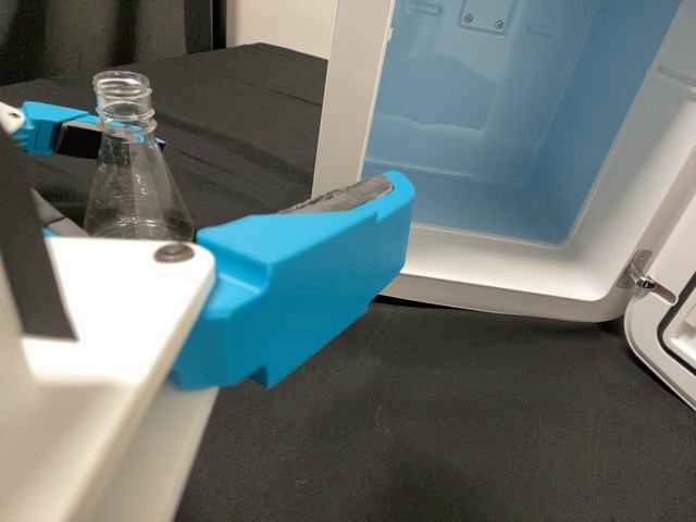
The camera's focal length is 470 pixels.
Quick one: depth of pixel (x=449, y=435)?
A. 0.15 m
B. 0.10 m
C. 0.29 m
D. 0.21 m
C
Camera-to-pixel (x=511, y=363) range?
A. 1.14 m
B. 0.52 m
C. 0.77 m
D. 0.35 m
D
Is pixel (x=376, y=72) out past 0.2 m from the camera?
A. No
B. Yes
B
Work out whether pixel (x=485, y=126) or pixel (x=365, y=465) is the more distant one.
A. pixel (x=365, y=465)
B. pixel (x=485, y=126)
B
